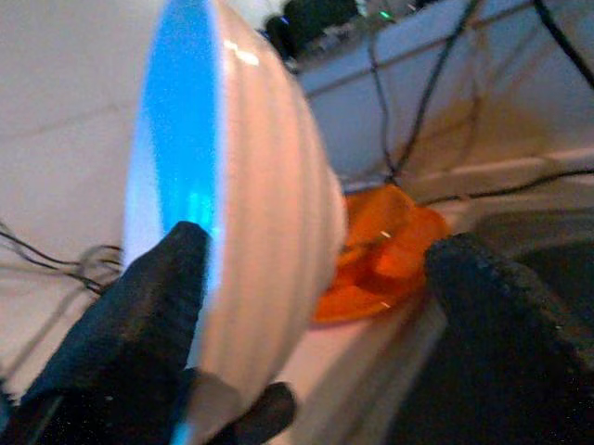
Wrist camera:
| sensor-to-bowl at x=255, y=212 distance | 68 mm |
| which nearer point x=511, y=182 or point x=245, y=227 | point x=245, y=227 |
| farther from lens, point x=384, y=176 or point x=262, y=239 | point x=384, y=176 |
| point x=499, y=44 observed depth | 367 mm |
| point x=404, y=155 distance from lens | 501 mm |
